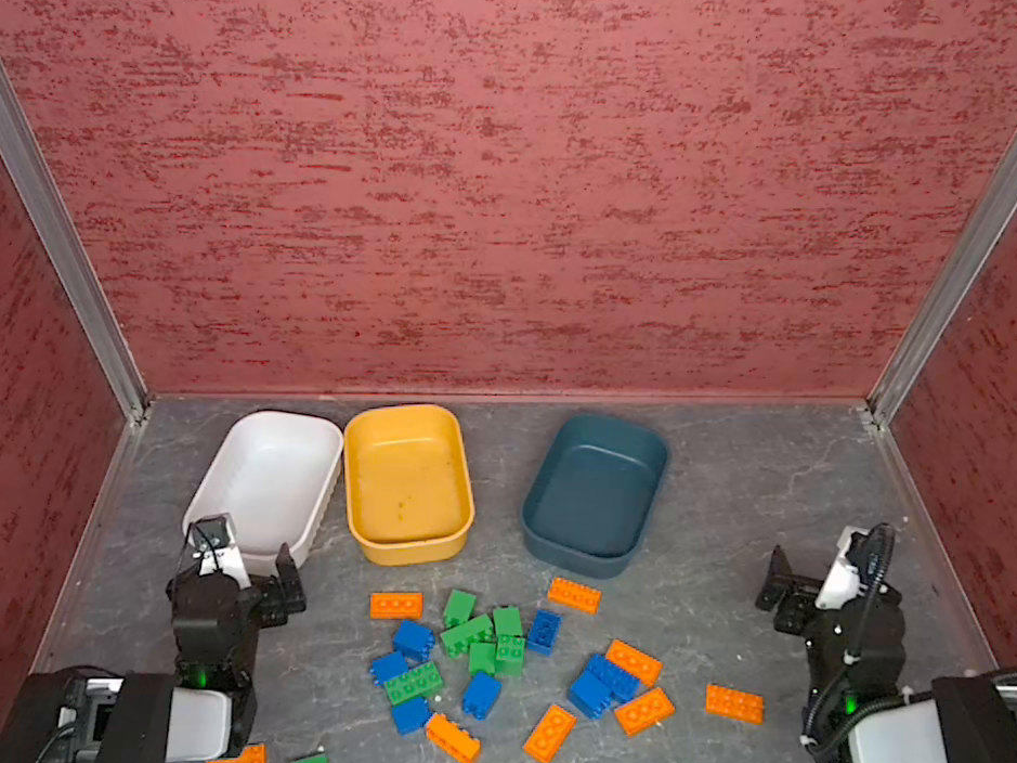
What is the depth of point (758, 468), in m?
1.162
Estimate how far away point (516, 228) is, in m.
1.026
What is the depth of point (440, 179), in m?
0.978
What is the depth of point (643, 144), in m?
0.939
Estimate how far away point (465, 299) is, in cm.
112.1
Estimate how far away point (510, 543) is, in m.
1.071
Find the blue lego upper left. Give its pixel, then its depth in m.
(412, 638), 0.959 m
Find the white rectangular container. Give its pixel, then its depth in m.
(272, 474), 1.149 m
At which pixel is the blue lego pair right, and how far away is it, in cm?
(600, 685), 91.3 cm
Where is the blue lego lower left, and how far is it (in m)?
(407, 719), 0.909 m
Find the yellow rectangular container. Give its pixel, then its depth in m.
(407, 501), 1.106 m
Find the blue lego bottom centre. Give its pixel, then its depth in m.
(480, 694), 0.931 m
